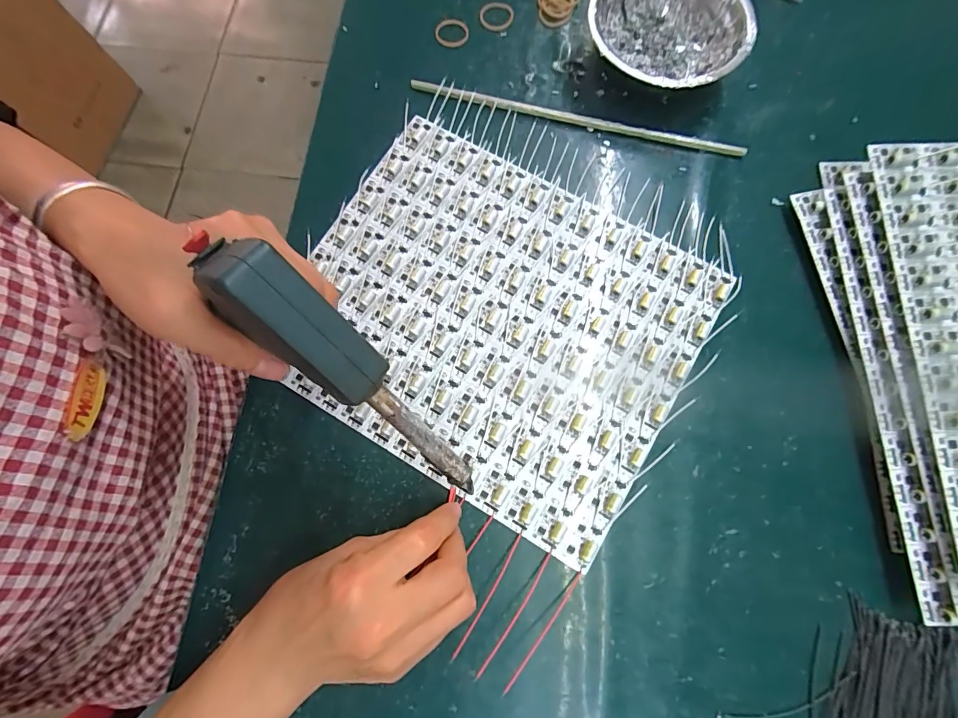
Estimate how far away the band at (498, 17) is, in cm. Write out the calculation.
Opposite edges: (478, 17), (513, 17)
Real span ~ 3.3 cm
Span in the image = 513 - 478 = 35 px
Focal length ~ 420 px
Depth = focal length * real span / span in the image = 420 * 3.3 / 35 = 39.6 cm
